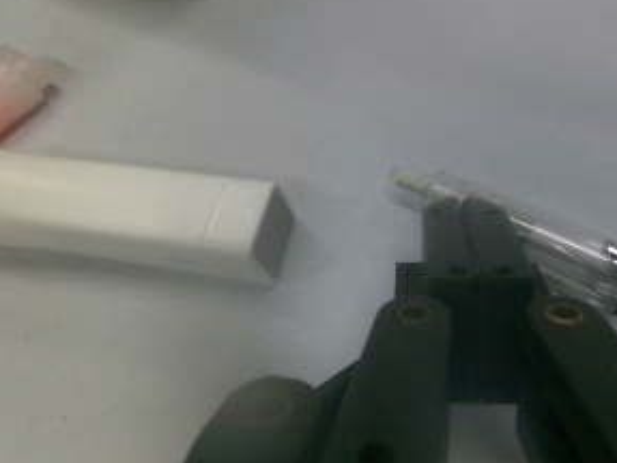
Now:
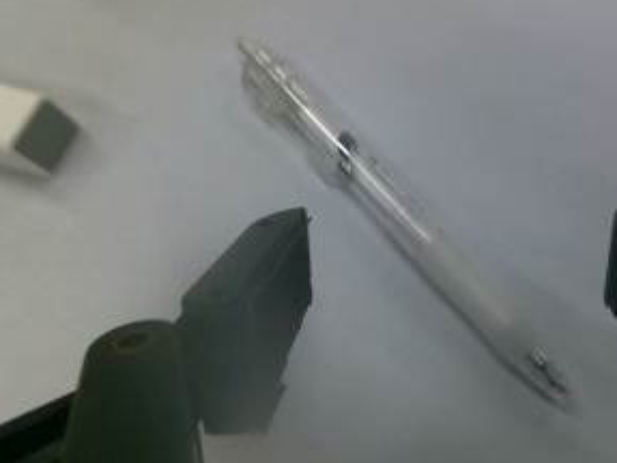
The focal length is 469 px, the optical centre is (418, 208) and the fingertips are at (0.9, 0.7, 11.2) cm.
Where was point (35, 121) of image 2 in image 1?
[266, 215]
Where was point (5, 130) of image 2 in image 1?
[242, 230]
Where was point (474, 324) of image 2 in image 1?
out of view
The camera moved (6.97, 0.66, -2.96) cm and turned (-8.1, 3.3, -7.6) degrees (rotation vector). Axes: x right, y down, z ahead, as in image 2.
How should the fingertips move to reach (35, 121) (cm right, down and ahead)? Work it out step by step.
Match in image 1: (266, 215)
Lens distortion: small
Corrected for the turn = (266, 215) rotated by (8.1, -3.3, 7.6) degrees = (239, 125)
Disparity in x = 239 - 35 = 204 px
Pixels from centre = 239 - 418 = -179 px
Depth = (focal length * move right - pixels from centre * move ahead) / disparity = (469 * 6.97 - (-179) * (-2.96)) / 204 = (3268.93 - 529.84) / 204 = 2739.09 / 204 = 13.4 cm
Right of the camera ≈ -11.1 cm
Down from the camera ≈ -2.5 cm
From the fingertips = (right, down, depth) - fingertips = (-11.1, -2.5, 13.4) - (0.9, 0.7, 11.2) = (-12.0, -3.2, 2.2) cm
Between the fingers? no
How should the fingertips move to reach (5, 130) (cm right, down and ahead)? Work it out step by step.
Match in image 1: (242, 230)
Lens distortion: small
Corrected for the turn = (242, 230) rotated by (8.1, -3.3, 7.6) degrees = (212, 137)
Disparity in x = 212 - 5 = 207 px
Pixels from centre = 212 - 418 = -206 px
Depth = (focal length * move right - pixels from centre * move ahead) / disparity = (469 * 6.97 - (-206) * (-2.96)) / 207 = (3268.93 - 609.76) / 207 = 2659.17 / 207 = 12.8 cm
Right of the camera = (x - centre x) * depth / focal length = (5 - 418) * 12.8 / 469 = -11.3 cm
Down from the camera = (y - centre y) * depth / focal length = (130 - 208) * 12.8 / 469 = -2.1 cm
From the fingertips = (right, down, depth) - fingertips = (-11.3, -2.1, 12.8) - (0.9, 0.7, 11.2) = (-12.2, -2.8, 1.6) cm
Between the fingers? no
